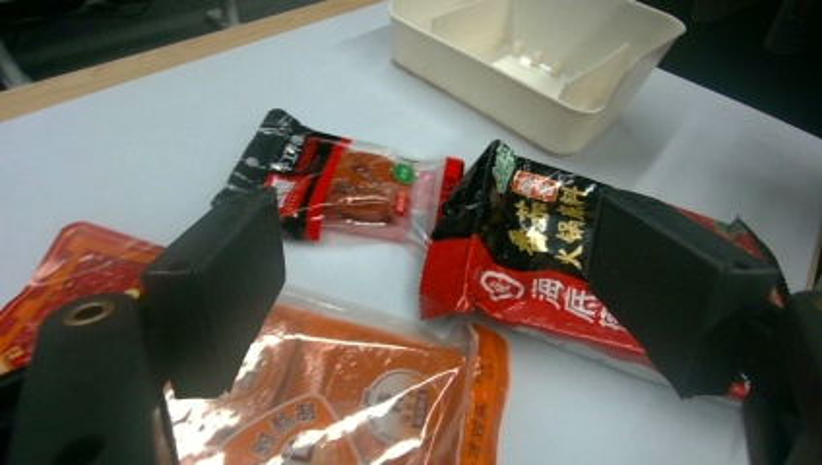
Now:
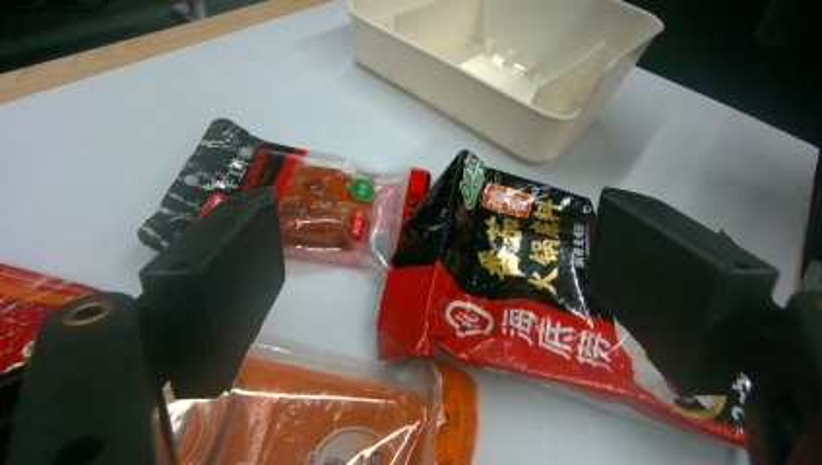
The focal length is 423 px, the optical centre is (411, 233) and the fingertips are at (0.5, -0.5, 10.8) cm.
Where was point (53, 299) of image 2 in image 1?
[141, 258]
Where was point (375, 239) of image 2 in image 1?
[415, 217]
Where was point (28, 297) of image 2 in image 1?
[121, 255]
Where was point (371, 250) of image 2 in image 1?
[413, 226]
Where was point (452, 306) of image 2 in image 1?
[487, 275]
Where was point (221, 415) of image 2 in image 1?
[289, 355]
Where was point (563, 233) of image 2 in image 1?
[587, 215]
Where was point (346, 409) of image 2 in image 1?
[395, 355]
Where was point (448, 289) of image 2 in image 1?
[483, 260]
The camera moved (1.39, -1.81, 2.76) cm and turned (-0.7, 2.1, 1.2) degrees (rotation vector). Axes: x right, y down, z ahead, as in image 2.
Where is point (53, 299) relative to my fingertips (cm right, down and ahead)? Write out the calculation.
Match in image 1: (141, 258)
Lens distortion: small
With the camera's turn undone = (141, 258) rotated by (0.7, -2.1, -1.2) degrees = (119, 259)
Parallax in x = 119 - 53 = 66 px
Pixels from centre = 119 - 411 = -292 px
Depth = (focal length · move right - pixels from centre · move ahead) / parallax = (423 · 1.39 - (-292) · 2.76) / 66 = (587.97 - (-805.92)) / 66 = 1393.89 / 66 = 21.1 cm
Right of the camera ≈ -18.1 cm
Down from the camera ≈ 3.3 cm
From the fingertips = (right, down, depth) - fingertips = (-18.1, 3.3, 21.1) - (0.5, -0.5, 10.8) = (-18.6, 3.8, 10.3) cm
Would closing now pinch that exact spot? no
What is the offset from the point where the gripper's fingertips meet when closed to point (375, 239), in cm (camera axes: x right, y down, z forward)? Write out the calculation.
Match in image 1: (415, 217)
Lens distortion: small
With the camera's turn undone = (415, 217) rotated by (0.7, -2.1, -1.2) degrees = (399, 212)
Parallax in y = 212 - 239 = -27 px
Pixels from centre = 212 - 233 = -21 px
Depth = (focal length · move down - pixels from centre · move ahead) / parallax = (423 · (-1.81) - (-21) · 2.76) / (-27) = (-765.63 - (-57.96)) / (-27) = -707.67 / (-27) = 26.2 cm
Right of the camera = (x - centre x) · depth / focal length = (375 - 411) · 26.2 / 423 = -2.2 cm
Down from the camera = (y - centre y) · depth / focal length = (239 - 233) · 26.2 / 423 = 0.4 cm
From the fingertips = (right, down, depth) - fingertips = (-2.2, 0.4, 26.2) - (0.5, -0.5, 10.8) = (-2.7, 0.9, 15.4) cm
Would closing now pinch that exact spot? no
